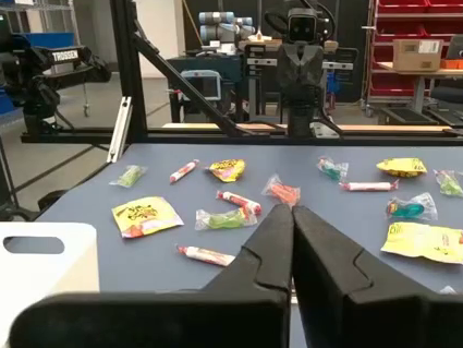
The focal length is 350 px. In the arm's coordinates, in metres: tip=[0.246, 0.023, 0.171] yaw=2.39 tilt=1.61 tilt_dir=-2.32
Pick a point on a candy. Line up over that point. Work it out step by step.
Candy: pixel (229, 196)
Going straight down, the gripper lands: below the image
Gap right in the image ~ -0.061 m
Gap up in the image ~ 0.374 m
Image right, in the arm's axes = (cos(yaw), sin(yaw)) = (cos(2.39), sin(2.39)) = (-0.731, 0.683)
Image up, in the arm's axes = (-sin(yaw), cos(yaw)) = (-0.683, -0.731)
Move = gap right * image right + gap up * image up = -0.061 * (-0.731, 0.683) + 0.374 * (-0.683, -0.731) = (-0.211, -0.315) m
Goal = tip + move = (0.246, 0.023) + (-0.211, -0.315) = (0.035, -0.292) m
Length of the move = sqrt((-0.211)**2 + (-0.315)**2) = 0.379 m
Lined up to begin with (within 0.02 m)? 0.379 >= 0.02, so no
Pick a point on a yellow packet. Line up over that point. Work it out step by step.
Yellow packet: pixel (415, 240)
Going straight down, the gripper lands: below the image
Gap right in the image ~ 0.160 m
Gap up in the image ~ 0.252 m
Image right, in the arm's axes = (cos(yaw), sin(yaw)) = (cos(2.39), sin(2.39)) = (-0.731, 0.683)
Image up, in the arm's axes = (-sin(yaw), cos(yaw)) = (-0.683, -0.731)
Move = gap right * image right + gap up * image up = 0.160 * (-0.731, 0.683) + 0.252 * (-0.683, -0.731) = (-0.289, -0.075) m
Goal = tip + move = (0.246, 0.023) + (-0.289, -0.075) = (-0.043, -0.052) m
Length of the move = sqrt((-0.289)**2 + (-0.075)**2) = 0.299 m
Lined up to begin with (within 0.02 m)? 0.299 >= 0.02, so no
